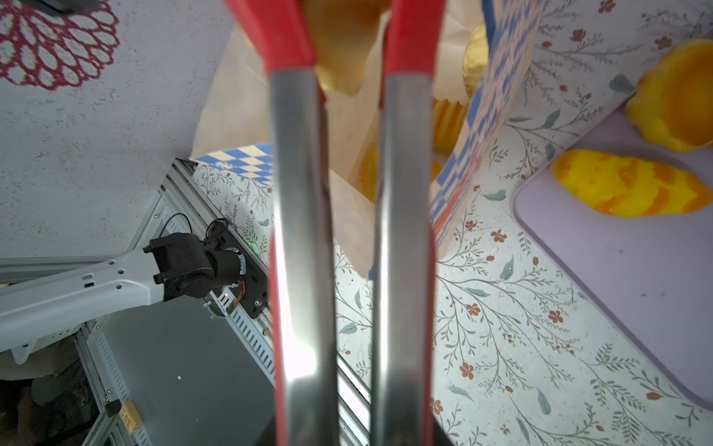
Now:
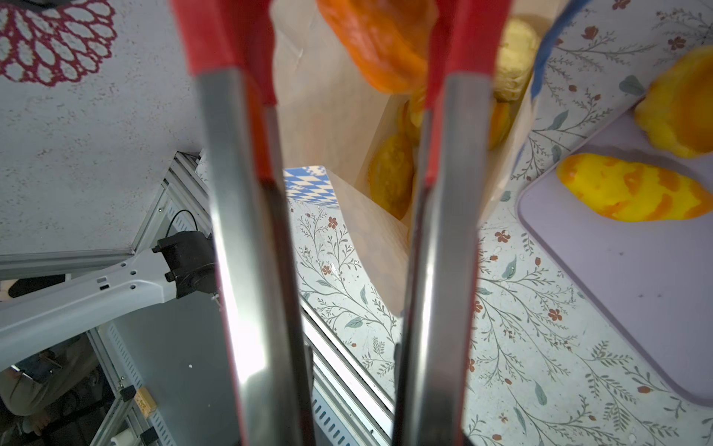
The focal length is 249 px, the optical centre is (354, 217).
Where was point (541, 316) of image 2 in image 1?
[541, 318]
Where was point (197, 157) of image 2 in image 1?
[194, 164]
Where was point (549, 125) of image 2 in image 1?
[541, 124]
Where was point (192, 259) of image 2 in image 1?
[183, 262]
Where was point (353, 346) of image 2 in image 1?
[347, 353]
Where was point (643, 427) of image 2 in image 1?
[655, 438]
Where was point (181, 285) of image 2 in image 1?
[169, 288]
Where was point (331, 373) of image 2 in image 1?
hidden
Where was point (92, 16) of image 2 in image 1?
[96, 24]
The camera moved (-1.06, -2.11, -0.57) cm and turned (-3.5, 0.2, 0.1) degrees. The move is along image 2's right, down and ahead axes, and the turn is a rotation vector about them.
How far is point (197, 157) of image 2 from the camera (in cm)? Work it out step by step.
In image 1: (194, 164)
Lens distortion: small
With the camera's turn undone = (194, 164) rotated by (3.5, -0.2, -0.1) degrees = (190, 148)
Shift in y = 148 - 157 = -9 px, too small to triangulate
Depth by eye: about 62.8 cm
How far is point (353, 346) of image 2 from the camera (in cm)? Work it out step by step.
In image 1: (347, 353)
Lens distortion: small, but non-square pixels can throw off triangulation
Depth by eye: about 40.5 cm
